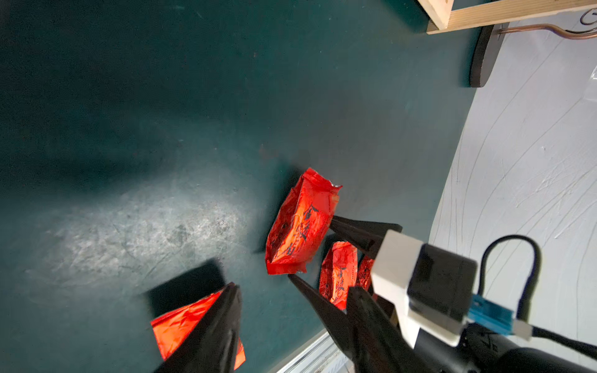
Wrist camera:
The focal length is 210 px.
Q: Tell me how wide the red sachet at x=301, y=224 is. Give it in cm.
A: 5.0 cm
